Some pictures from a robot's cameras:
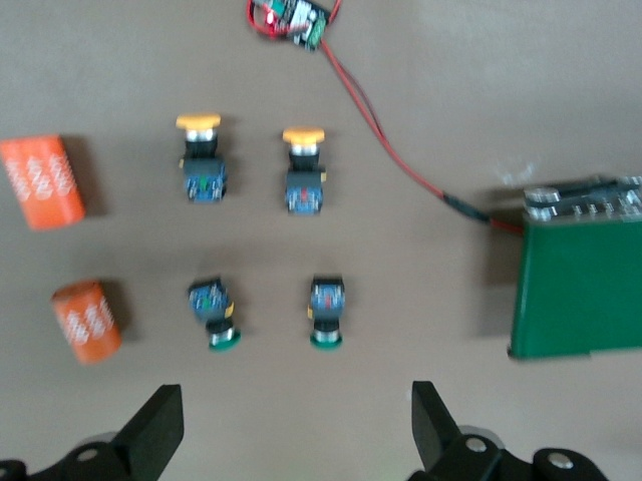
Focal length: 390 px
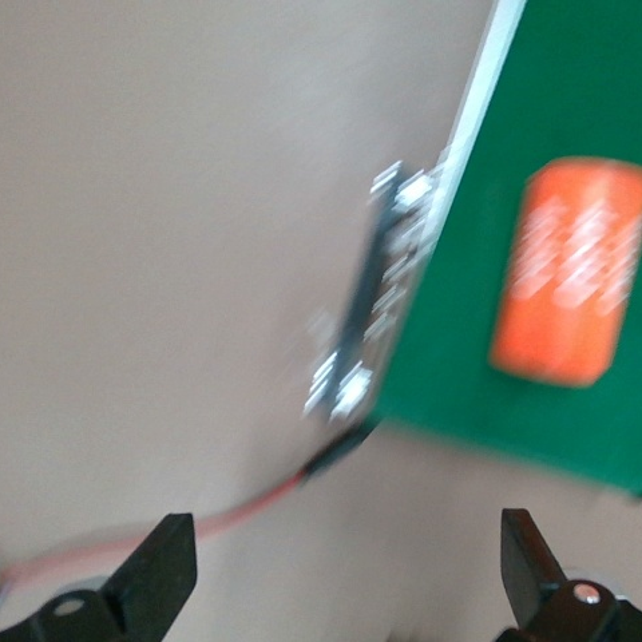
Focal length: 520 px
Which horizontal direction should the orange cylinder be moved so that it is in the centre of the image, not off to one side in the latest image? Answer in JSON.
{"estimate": "left"}

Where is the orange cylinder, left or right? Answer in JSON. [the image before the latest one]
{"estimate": "left"}

